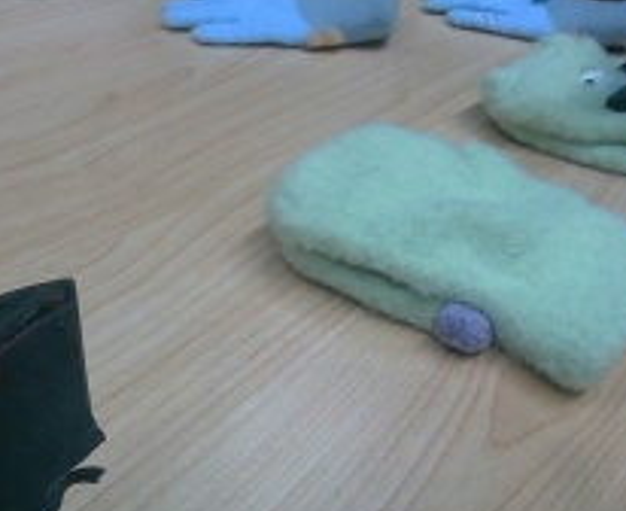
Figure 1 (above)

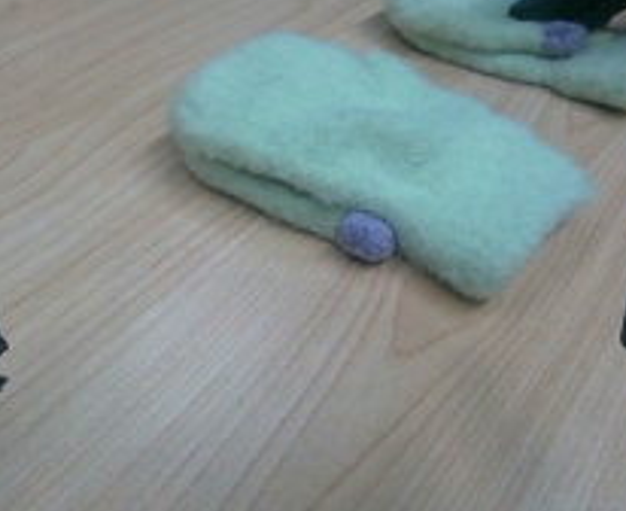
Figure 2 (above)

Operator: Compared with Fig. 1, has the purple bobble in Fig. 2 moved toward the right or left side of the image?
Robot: left
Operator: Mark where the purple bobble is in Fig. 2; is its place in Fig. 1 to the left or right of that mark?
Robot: right
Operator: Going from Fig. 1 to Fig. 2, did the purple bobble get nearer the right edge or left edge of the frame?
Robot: left edge
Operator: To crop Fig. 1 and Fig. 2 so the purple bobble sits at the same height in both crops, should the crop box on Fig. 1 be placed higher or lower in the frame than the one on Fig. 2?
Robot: lower
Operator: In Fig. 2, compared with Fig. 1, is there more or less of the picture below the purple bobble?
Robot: more
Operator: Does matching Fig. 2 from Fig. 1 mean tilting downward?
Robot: yes
